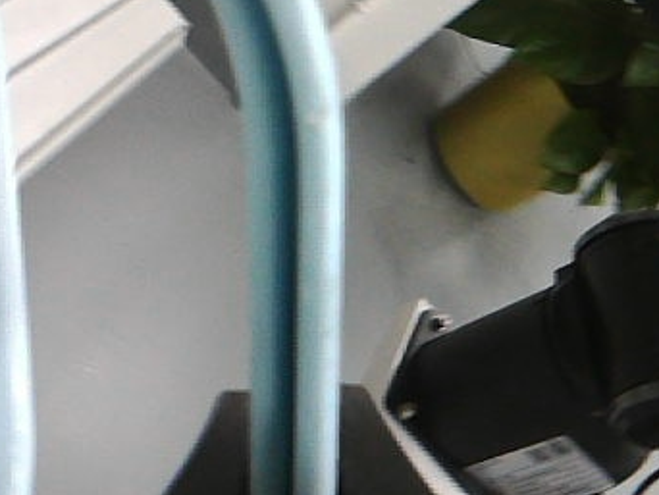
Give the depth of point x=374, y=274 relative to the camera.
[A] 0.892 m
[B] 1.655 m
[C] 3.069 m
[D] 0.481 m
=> B
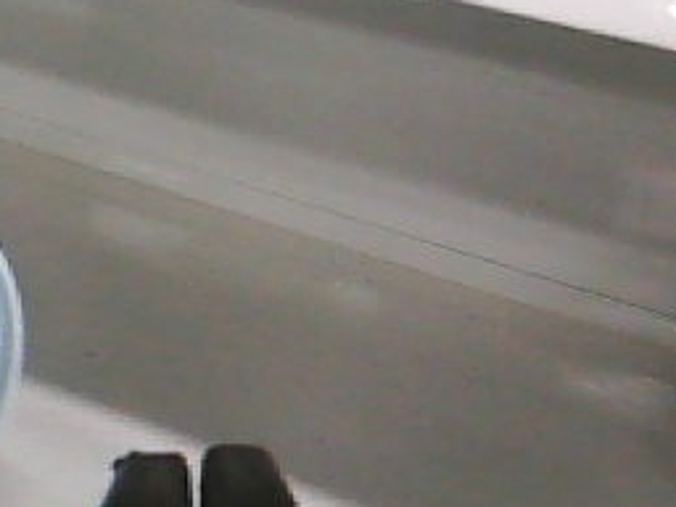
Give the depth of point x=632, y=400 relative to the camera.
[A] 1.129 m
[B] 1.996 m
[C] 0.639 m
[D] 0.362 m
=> C
